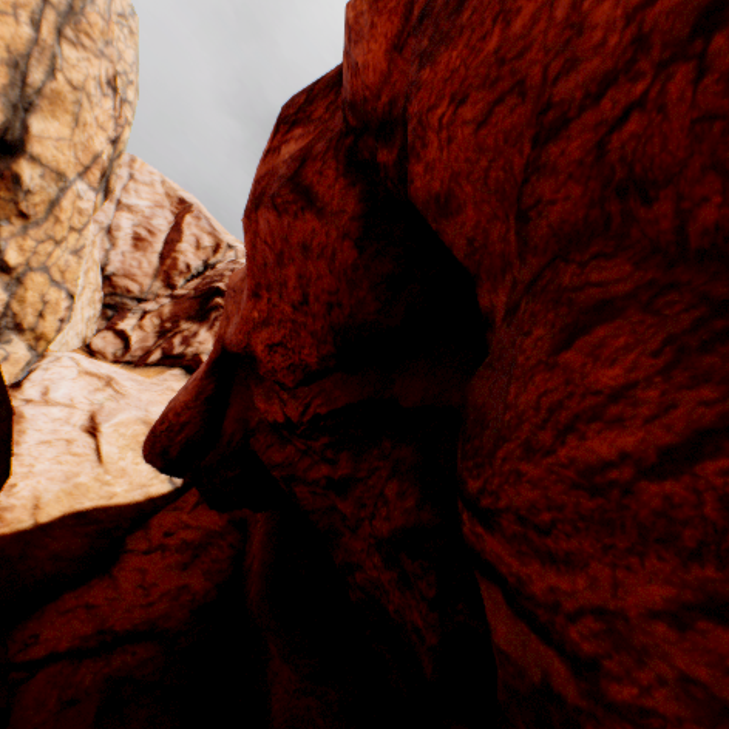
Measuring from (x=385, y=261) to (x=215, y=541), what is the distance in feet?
50.0

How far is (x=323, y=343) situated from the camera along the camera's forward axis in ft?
19.6

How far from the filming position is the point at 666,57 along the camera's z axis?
1.76 meters

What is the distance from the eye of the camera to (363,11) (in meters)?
3.53

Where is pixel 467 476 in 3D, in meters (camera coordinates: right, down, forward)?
(0.64, 0.69, 3.00)

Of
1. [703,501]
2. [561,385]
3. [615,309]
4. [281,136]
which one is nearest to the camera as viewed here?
[703,501]

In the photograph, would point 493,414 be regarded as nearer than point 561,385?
No

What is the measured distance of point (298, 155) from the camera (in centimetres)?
511

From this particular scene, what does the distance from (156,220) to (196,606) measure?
3078cm

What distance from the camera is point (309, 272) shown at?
541cm

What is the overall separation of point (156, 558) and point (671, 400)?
58.3 feet

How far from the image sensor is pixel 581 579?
2226mm

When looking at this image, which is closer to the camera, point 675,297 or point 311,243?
point 675,297

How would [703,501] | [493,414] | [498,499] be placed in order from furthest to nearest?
[493,414]
[498,499]
[703,501]

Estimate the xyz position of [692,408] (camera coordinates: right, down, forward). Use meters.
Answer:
(1.20, 0.16, 1.75)

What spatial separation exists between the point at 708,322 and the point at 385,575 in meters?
4.37

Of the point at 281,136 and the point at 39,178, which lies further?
the point at 39,178

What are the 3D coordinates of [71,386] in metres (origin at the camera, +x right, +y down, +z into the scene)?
(-10.84, 0.87, 18.95)

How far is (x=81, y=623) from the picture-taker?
14545mm

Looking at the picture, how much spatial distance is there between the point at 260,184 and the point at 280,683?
1281cm

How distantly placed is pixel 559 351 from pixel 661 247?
2.02ft

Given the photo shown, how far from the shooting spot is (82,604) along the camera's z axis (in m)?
15.0

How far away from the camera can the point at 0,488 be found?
3.85 m
